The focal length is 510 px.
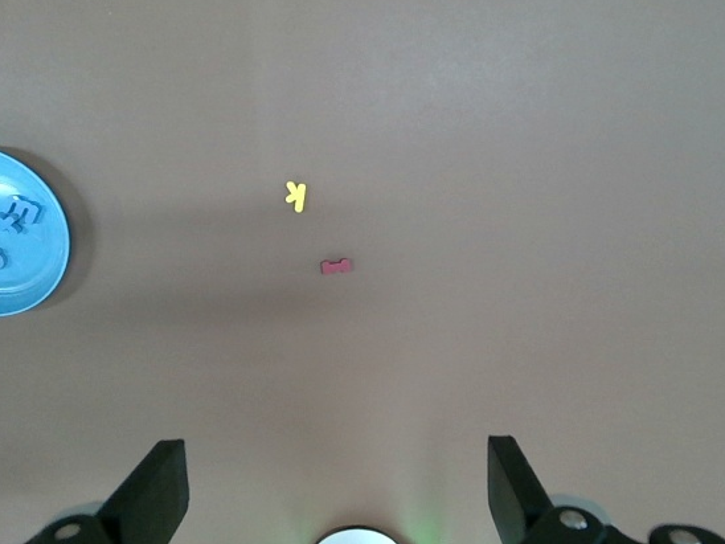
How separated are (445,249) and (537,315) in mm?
150

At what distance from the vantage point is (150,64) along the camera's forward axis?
0.56 m

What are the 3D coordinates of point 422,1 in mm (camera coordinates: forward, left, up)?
(545, -65, 293)

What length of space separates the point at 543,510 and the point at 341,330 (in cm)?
54.1

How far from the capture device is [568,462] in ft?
2.32

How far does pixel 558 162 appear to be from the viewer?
0.59 m

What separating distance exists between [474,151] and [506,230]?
0.10m

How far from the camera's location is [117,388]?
2.190 feet

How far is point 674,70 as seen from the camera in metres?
0.57

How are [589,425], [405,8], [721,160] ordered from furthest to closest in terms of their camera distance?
[589,425], [721,160], [405,8]

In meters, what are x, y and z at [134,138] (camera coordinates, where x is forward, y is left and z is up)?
(0.580, 0.260, 0.152)

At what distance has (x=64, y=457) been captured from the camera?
695mm

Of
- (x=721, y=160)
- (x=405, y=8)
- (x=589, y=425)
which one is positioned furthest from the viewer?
(x=589, y=425)

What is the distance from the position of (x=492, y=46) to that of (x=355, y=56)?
0.502 ft

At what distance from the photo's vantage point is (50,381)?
0.66 meters

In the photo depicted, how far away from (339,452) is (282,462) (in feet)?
0.26

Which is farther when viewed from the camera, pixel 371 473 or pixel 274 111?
pixel 371 473

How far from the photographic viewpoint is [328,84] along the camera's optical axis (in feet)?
1.86

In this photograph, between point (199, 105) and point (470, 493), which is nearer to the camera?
point (199, 105)

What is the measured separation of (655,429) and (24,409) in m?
0.84

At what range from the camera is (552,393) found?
0.68 metres

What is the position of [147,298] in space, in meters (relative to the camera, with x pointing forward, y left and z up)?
(0.633, 0.264, -0.032)

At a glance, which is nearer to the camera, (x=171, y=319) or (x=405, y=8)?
(x=405, y=8)
